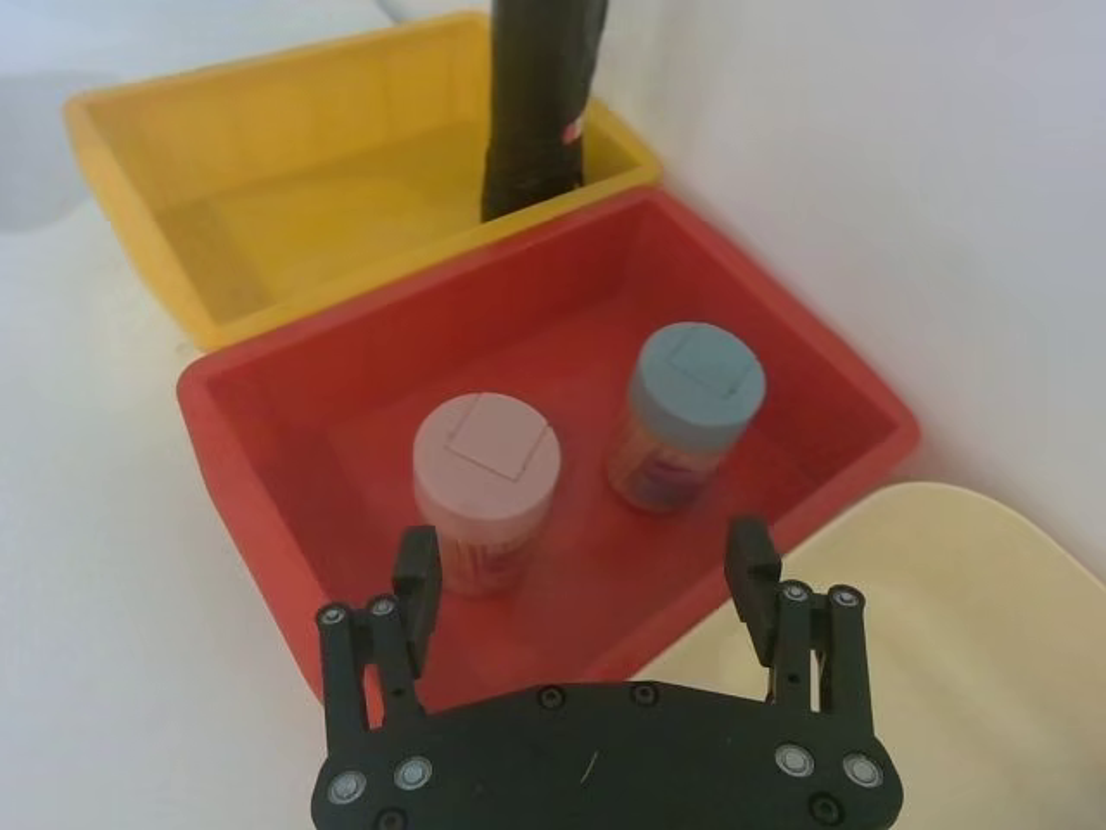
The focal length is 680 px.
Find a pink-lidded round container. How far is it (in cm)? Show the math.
Location: (486, 448)
Edge pixels: (415, 494), (552, 494)
Apparent span = 552 - 415 = 137 px
Physical span ~ 4.4 cm
Distance = focal length * physical span / apparent span = 680 * 4.4 / 137 = 21.8 cm
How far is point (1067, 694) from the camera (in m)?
0.256
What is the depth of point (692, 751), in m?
0.106
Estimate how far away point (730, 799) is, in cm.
9.9
